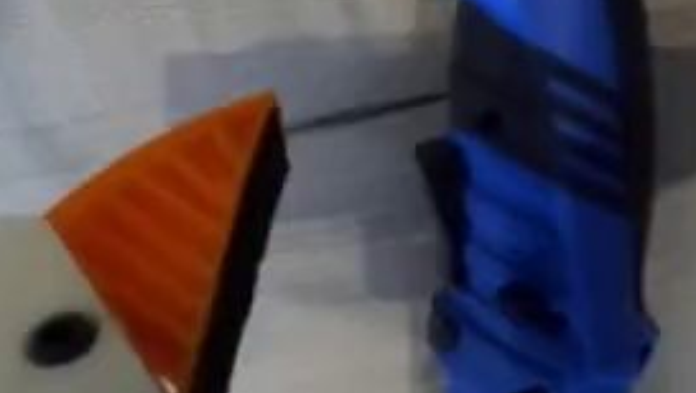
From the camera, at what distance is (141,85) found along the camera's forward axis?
0.771ft

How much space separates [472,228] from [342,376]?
2.90 inches

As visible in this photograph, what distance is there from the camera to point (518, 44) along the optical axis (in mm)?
193

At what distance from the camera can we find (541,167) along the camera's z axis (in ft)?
0.655

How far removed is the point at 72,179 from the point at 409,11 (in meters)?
0.094

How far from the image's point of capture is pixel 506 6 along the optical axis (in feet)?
0.624

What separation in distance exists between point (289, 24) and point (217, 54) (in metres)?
0.019

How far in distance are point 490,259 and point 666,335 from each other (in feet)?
0.256

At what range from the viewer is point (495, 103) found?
0.655 feet

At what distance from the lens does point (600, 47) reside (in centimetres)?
19.0

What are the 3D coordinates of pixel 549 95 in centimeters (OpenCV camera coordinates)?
(4.3, -2.1, 19.5)

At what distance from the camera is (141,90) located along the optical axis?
0.236 metres

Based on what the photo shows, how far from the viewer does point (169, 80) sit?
0.234 m

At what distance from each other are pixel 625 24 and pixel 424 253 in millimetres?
88

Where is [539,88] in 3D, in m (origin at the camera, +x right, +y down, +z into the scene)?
(0.041, -0.023, 0.195)

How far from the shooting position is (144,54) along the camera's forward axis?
232 millimetres

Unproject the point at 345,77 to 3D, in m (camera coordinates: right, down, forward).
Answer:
(0.000, -0.030, 0.233)

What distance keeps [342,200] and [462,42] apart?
61 mm
